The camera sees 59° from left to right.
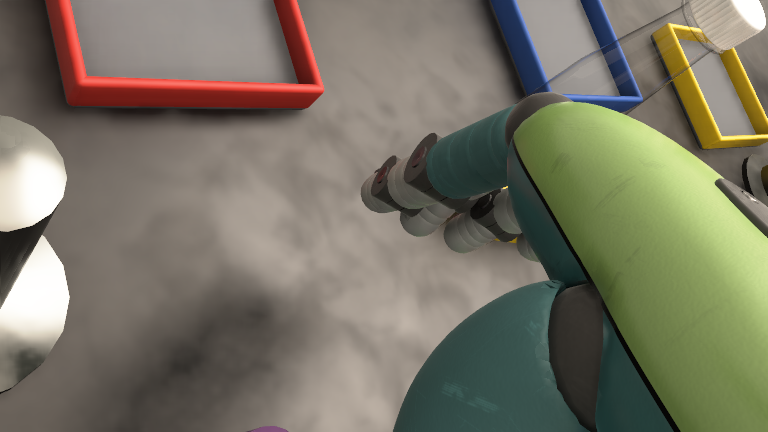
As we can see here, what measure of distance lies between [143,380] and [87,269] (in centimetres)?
4.0

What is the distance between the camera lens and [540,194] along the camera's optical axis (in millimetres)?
116

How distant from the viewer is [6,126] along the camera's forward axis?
129 millimetres

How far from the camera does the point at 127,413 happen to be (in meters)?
0.208

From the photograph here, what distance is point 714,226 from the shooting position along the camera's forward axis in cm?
9.3

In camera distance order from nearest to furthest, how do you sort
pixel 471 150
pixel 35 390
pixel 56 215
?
pixel 471 150 < pixel 35 390 < pixel 56 215

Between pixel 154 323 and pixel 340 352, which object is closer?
pixel 154 323

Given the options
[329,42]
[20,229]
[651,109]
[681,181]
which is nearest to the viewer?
[681,181]

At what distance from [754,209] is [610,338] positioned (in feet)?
0.105

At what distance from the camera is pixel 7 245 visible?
0.130m

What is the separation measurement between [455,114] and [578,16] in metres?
0.160

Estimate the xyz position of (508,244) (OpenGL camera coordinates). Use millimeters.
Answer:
(62, -14, -338)

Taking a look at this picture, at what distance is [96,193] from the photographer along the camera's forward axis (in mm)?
228

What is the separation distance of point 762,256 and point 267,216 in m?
0.199

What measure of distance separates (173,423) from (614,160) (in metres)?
0.166

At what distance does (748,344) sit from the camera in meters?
0.077

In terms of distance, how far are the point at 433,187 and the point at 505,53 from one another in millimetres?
243

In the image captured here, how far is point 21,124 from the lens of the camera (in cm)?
13.1

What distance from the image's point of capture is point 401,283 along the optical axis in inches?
11.40

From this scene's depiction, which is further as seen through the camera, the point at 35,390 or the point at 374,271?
the point at 374,271

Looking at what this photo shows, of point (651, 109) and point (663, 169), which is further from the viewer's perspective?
point (651, 109)

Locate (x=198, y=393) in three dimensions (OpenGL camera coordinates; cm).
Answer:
(-6.1, -5.8, -22.3)

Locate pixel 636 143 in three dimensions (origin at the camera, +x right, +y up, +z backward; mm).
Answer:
(42, 12, -114)
